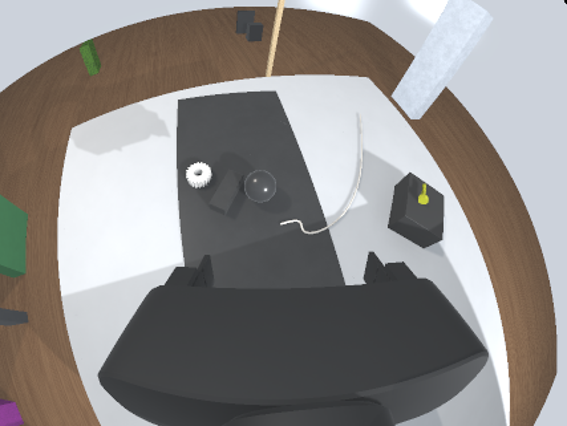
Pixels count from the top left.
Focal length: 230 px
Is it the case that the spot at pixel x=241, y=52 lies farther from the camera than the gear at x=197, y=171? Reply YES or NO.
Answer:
YES
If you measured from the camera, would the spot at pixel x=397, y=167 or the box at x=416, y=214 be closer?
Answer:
the box at x=416, y=214
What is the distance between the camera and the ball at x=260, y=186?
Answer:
318 millimetres
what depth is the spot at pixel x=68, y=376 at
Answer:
652 millimetres
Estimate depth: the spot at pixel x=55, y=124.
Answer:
1316 millimetres
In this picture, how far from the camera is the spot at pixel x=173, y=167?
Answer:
357 millimetres
